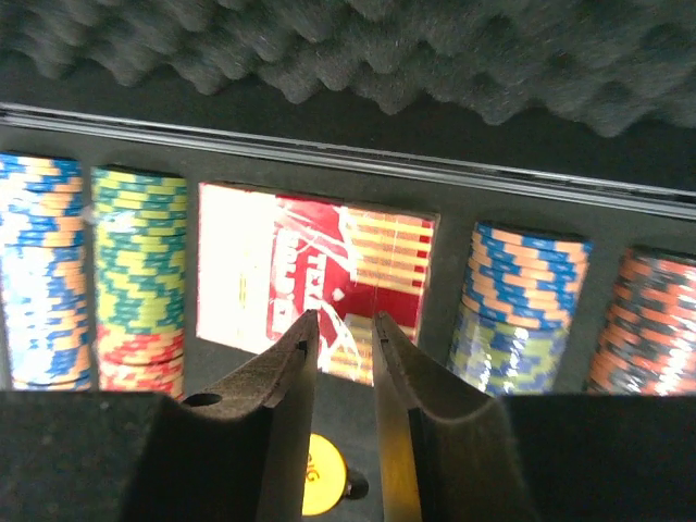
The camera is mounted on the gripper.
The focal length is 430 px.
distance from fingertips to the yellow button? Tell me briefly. Distance from the fingertips to the yellow button: 10 centimeters.
